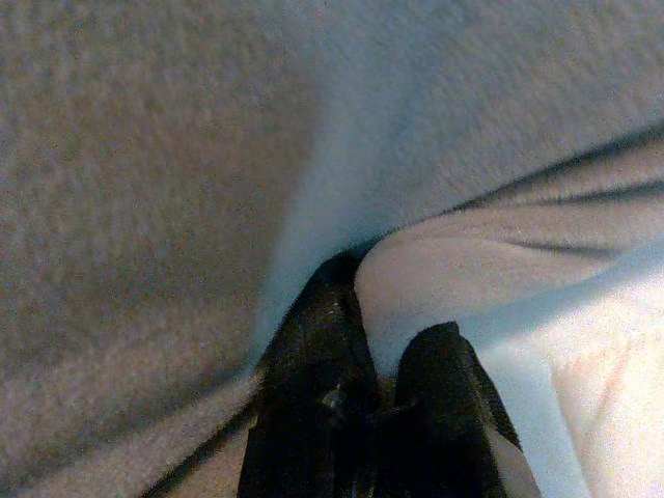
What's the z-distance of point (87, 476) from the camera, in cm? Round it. It's about 6 cm away.
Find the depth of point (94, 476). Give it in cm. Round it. Roughly 6 cm from the viewpoint.
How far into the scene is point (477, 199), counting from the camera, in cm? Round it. Point (477, 199) sits about 7 cm away.
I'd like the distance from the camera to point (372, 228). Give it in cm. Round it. Close to 7 cm.
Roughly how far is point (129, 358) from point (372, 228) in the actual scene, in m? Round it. About 0.04 m, straight-line.
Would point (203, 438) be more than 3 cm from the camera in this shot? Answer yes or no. Yes
